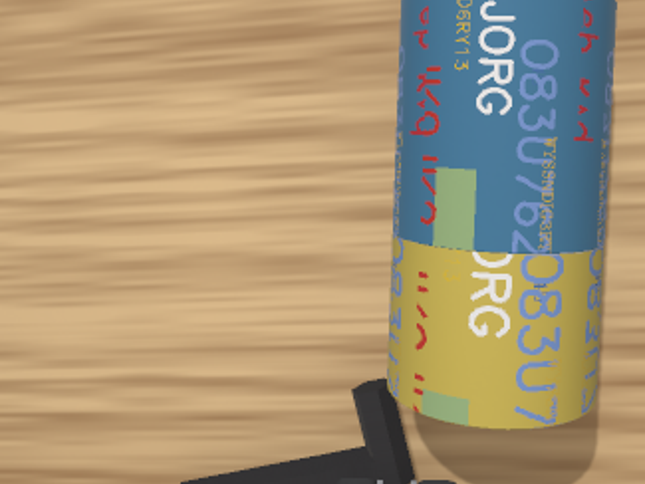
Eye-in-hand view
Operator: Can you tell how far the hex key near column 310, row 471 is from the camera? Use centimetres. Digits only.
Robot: 13.3
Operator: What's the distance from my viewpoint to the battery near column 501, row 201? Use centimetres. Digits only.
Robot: 9.0
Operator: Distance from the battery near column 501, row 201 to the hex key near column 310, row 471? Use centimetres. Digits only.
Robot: 6.8
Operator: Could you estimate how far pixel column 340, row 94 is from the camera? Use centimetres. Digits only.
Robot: 12.8
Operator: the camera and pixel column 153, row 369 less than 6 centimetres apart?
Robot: no
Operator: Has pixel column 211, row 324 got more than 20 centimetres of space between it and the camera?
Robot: no
